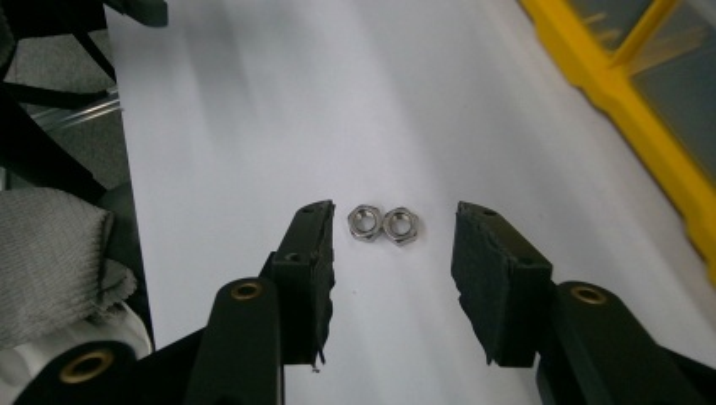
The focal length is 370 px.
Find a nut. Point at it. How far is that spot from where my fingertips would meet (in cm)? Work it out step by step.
Where the fingertips would meet: at (386, 223), depth ≈ 11.2 cm
Nut: at (401, 235), depth ≈ 22.9 cm
Ahead = object depth - fingertip depth = 22.9 - 11.2 = 11.7 cm
Right of the fingertips ≈ 1.8 cm
Down from the fingertips ≈ 1.4 cm
Straight-line distance = √(ahead² + right² + down²) = √(11.7² + 1.8² + 1.4²) = 11.9 cm
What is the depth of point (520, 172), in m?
0.240
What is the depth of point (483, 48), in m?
0.280
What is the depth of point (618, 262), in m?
0.212
